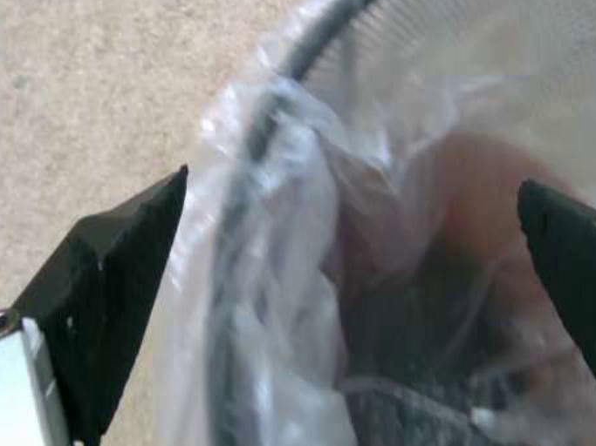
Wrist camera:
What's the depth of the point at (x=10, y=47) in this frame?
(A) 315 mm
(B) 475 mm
B
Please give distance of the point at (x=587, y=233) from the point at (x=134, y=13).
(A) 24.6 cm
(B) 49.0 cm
B
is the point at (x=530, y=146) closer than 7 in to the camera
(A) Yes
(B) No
B
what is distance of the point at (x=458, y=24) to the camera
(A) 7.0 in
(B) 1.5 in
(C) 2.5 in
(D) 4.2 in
A
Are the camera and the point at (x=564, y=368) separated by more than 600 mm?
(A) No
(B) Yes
A
